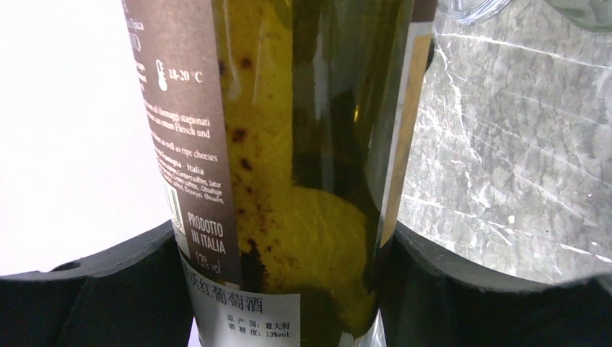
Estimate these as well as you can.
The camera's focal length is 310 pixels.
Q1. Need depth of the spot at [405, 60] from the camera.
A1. about 6.5 cm

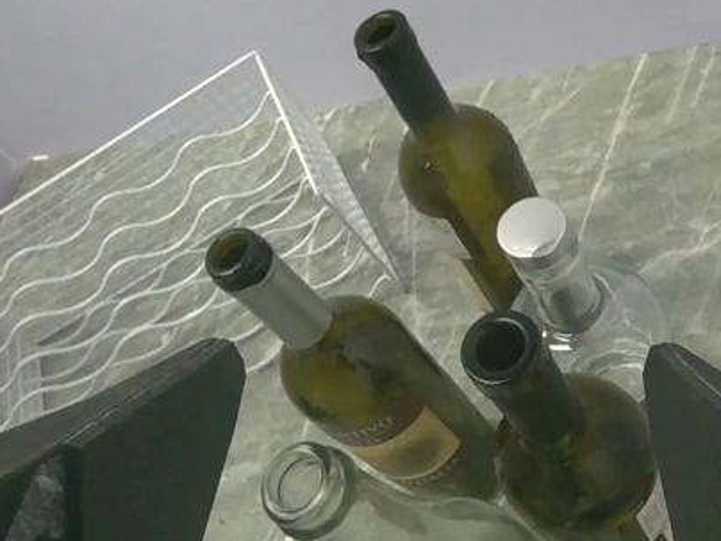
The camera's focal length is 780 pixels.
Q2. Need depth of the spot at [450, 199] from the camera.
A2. about 44.7 cm

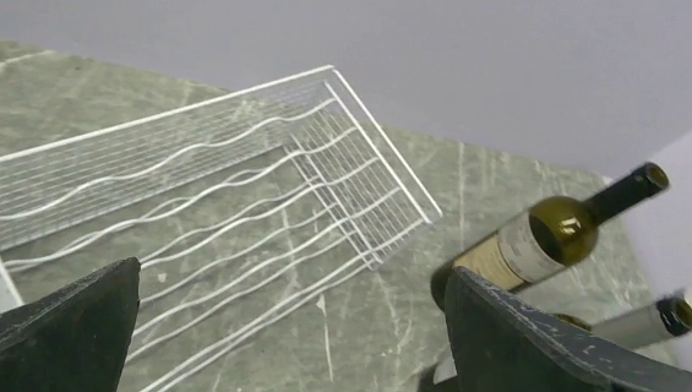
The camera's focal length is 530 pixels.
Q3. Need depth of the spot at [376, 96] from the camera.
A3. about 74.9 cm

